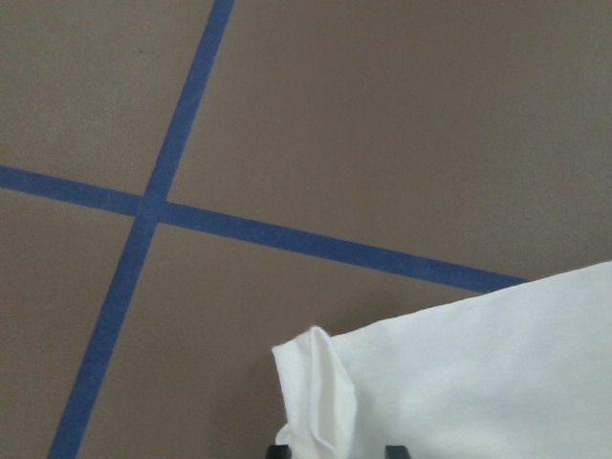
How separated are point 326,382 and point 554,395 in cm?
8.8

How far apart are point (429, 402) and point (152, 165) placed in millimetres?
149

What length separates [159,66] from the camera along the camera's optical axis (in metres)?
0.21

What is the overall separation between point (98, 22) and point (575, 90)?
0.783ft

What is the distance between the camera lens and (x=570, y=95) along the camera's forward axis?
218 millimetres

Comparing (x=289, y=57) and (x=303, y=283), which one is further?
(x=289, y=57)

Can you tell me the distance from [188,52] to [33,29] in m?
0.08

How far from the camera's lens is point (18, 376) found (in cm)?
16.7

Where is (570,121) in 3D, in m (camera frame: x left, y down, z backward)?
(-0.126, -0.053, -0.212)

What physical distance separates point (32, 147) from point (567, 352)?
0.24 m

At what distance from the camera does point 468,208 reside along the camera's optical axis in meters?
0.20

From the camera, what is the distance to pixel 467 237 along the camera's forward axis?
0.628ft

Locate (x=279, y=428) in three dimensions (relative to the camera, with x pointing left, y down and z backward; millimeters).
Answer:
(10, 72, -164)

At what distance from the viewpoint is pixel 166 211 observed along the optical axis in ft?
0.62

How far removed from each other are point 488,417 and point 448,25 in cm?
18.6

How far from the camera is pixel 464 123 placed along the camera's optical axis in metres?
0.21

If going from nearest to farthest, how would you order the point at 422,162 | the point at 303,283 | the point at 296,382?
1. the point at 296,382
2. the point at 303,283
3. the point at 422,162

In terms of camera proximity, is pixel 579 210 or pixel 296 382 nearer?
pixel 296 382

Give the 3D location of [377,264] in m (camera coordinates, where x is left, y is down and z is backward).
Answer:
(-0.030, 0.013, -0.186)

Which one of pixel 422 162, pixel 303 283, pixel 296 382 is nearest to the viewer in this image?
pixel 296 382

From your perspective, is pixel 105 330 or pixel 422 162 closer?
pixel 105 330

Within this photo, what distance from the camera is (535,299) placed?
0.18 meters

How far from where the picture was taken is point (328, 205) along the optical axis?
0.19 m
